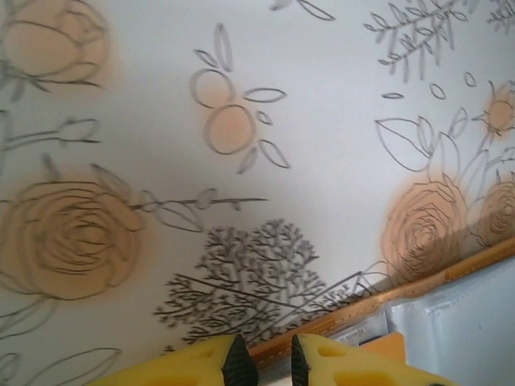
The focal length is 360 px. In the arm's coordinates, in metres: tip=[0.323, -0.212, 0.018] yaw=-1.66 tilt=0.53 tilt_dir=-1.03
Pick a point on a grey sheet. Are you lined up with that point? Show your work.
Grey sheet: pixel (475, 338)
Spot straight below the gripper: (256, 340)
Offset right in the image ≈ 0.075 m
Offset up in the image ≈ -0.011 m
Image right, in the arm's axes = (cos(yaw), sin(yaw)) = (cos(-1.66), sin(-1.66)) = (-0.089, -0.996)
Image up, in the arm's axes = (-sin(yaw), cos(yaw)) = (0.996, -0.089)
Move = offset right × image right + offset up × image up = 0.075 × (-0.089, -0.996) + (-0.011) × (0.996, -0.089) = (-0.018, -0.074) m
Target = tip + move = (0.323, -0.212) + (-0.018, -0.074) = (0.305, -0.286) m
Distance to move = √((-0.018)² + (-0.074)²) = 0.076 m
Lined up (within 0.02 m)? 0.076 ≥ 0.02, so no
